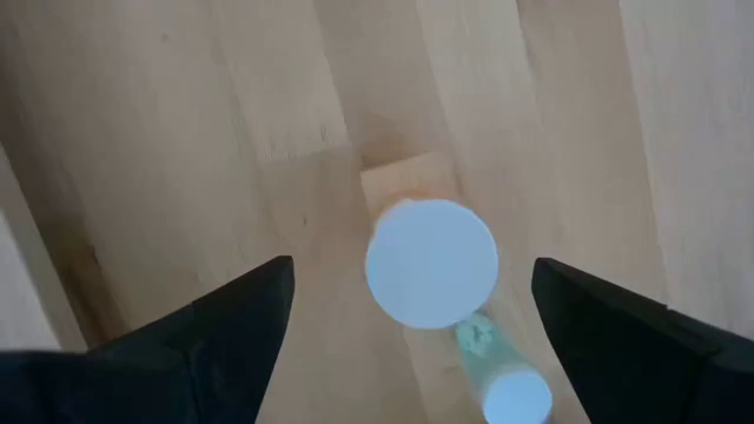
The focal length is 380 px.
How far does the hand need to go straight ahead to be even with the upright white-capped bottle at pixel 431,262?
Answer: 19 millimeters
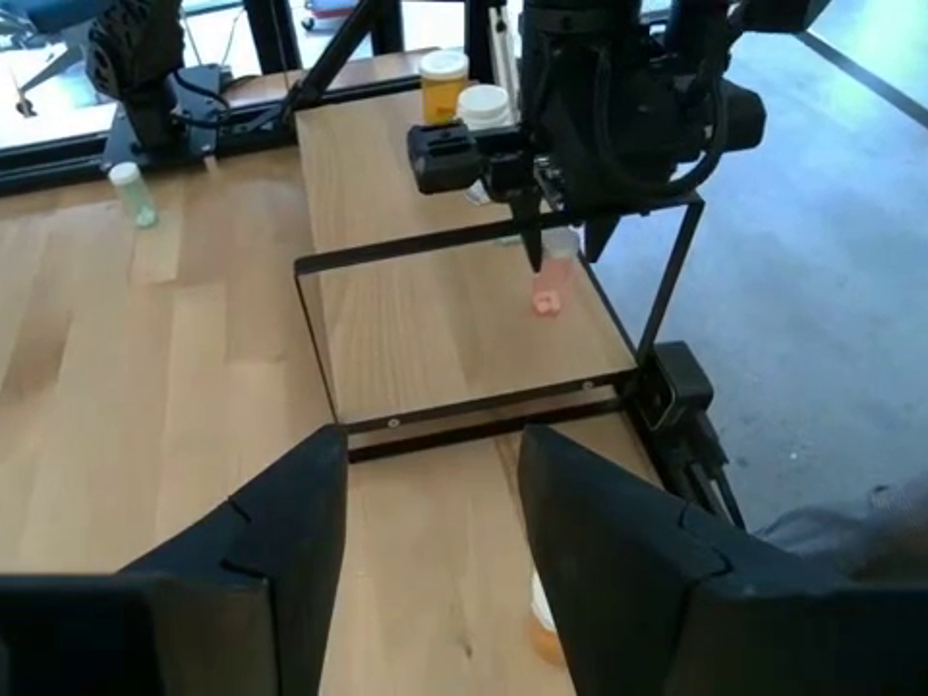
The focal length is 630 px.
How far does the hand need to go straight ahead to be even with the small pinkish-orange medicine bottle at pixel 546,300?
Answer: 335 millimeters
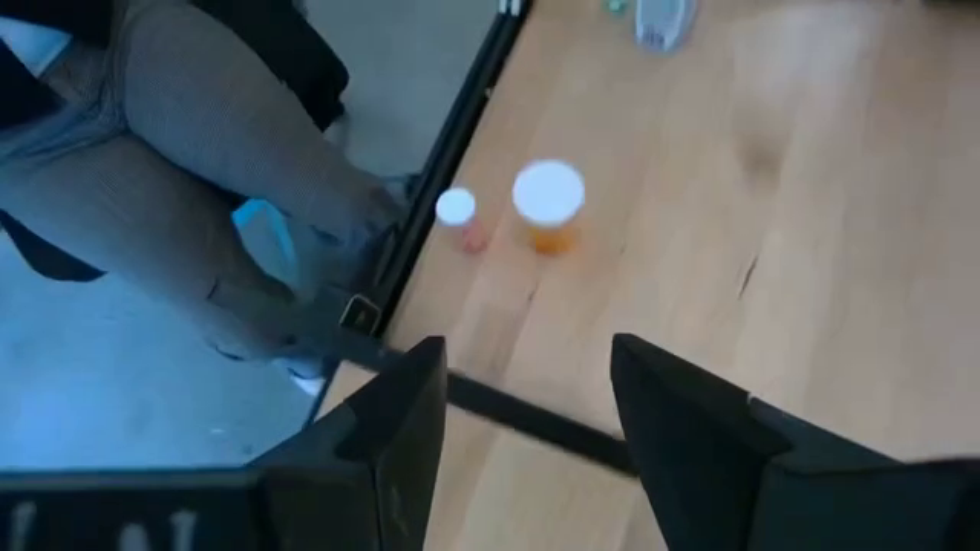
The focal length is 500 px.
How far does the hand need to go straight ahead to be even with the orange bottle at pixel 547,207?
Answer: 212 millimeters
